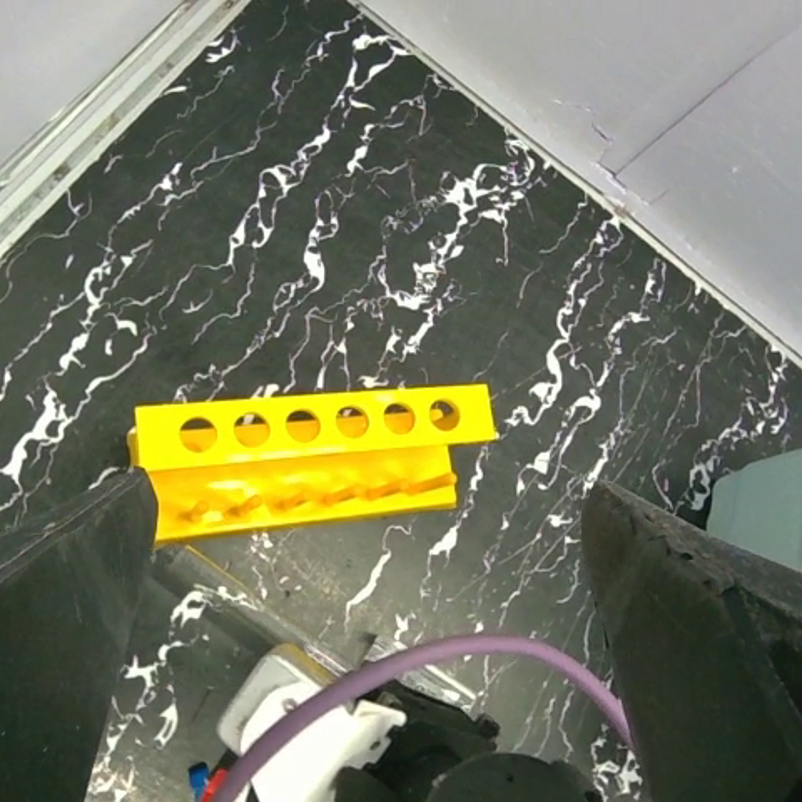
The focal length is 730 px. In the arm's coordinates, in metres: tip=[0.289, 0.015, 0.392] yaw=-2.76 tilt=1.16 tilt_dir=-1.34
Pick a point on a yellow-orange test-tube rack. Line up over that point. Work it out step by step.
Yellow-orange test-tube rack: at (256, 443)
Spot straight below the gripper: (190, 568)
Gap right in the picture ~ 0.027 m
Gap up in the picture ~ 0.072 m
Picture right, in the arm's axes = (cos(yaw), sin(yaw)) = (cos(-2.76), sin(-2.76)) = (-0.928, -0.372)
Picture up, in the arm's axes = (-sin(yaw), cos(yaw)) = (0.372, -0.928)
Move = gap right * picture right + gap up * picture up = 0.027 * (-0.928, -0.372) + 0.072 * (0.372, -0.928) = (0.002, -0.077) m
Goal = tip + move = (0.289, 0.015) + (0.002, -0.077) = (0.291, -0.062) m
Length of the move = sqrt(0.002**2 + (-0.077)**2) = 0.077 m
Lined up before moving (within 0.02 m)? 0.077 >= 0.02, so no
